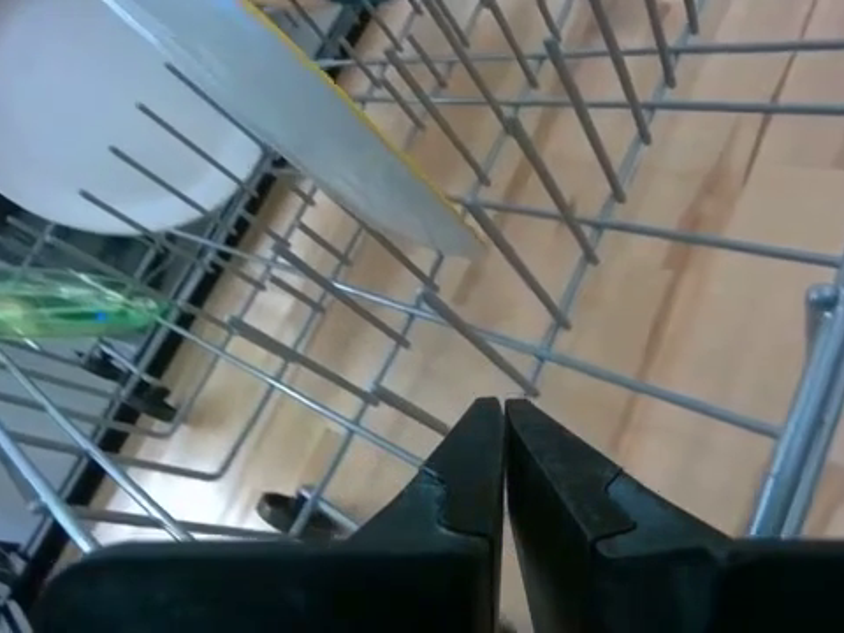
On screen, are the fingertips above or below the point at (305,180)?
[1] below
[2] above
[1] below
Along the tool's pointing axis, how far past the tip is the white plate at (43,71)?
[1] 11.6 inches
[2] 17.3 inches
[1] 11.6 inches
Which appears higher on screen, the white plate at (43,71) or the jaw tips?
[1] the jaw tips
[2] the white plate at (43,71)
[2] the white plate at (43,71)
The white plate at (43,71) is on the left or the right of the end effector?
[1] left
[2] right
[1] left
